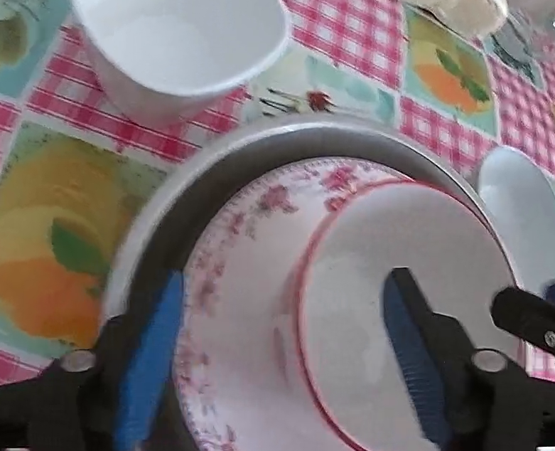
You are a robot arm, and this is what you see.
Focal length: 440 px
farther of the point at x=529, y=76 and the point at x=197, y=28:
The point at x=529, y=76
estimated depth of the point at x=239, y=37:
9 inches
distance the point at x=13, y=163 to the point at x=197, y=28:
6 inches
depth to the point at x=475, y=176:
10 inches
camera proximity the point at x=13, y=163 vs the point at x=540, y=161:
The point at x=13, y=163
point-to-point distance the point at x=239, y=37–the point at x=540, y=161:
13 inches
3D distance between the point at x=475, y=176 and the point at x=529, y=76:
12 inches
